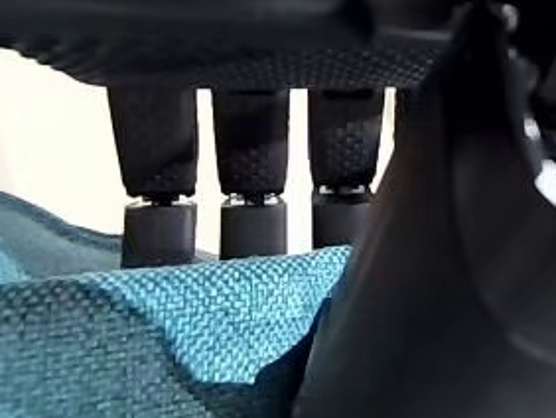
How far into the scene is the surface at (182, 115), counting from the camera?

In camera coordinates, the surface at (182, 115) has a depth of 0.123 meters.

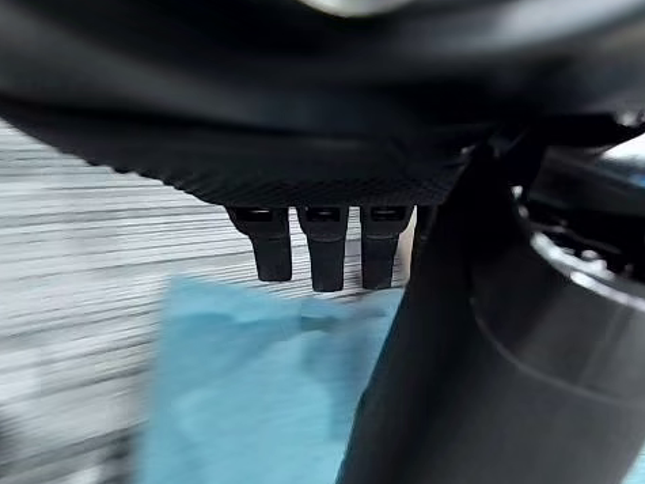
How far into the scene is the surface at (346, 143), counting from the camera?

In camera coordinates, the surface at (346, 143) has a depth of 0.065 meters.

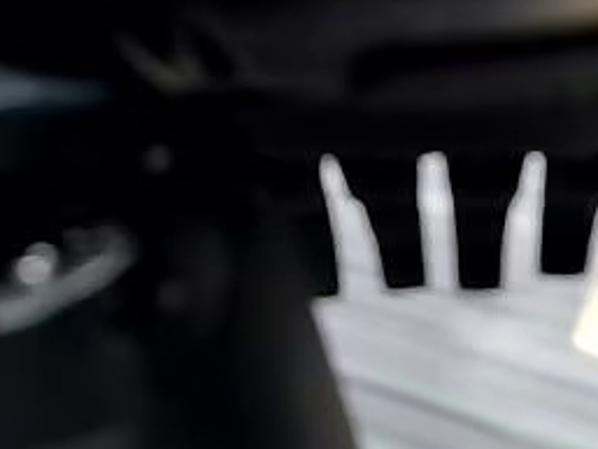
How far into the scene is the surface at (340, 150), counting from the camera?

In camera coordinates, the surface at (340, 150) has a depth of 0.079 meters.

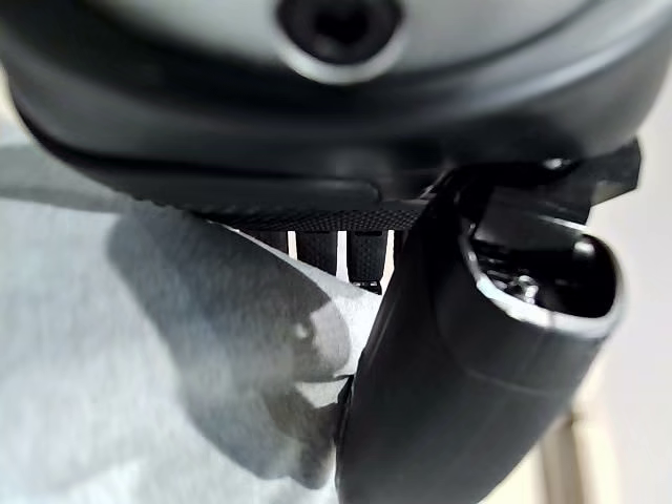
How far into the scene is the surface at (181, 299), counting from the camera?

In camera coordinates, the surface at (181, 299) has a depth of 0.077 meters.

